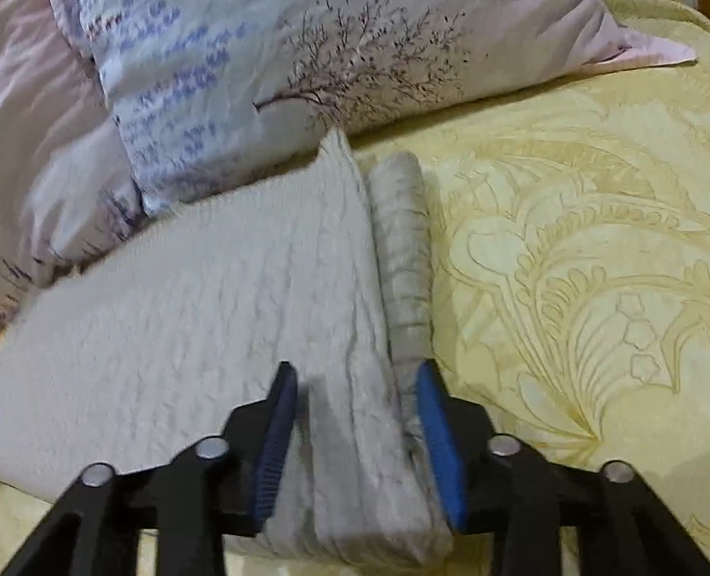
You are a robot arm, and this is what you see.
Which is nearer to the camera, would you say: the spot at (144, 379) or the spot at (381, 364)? Closer: the spot at (381, 364)
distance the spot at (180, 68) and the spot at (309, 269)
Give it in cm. They're about 17.4 cm apart.
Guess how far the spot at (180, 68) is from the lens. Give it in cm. 21.8 cm or so.
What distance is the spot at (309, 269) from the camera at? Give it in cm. Looks like 17.4 cm.
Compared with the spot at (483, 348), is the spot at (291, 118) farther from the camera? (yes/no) yes
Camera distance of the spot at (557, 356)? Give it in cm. Its depth is about 12.9 cm.
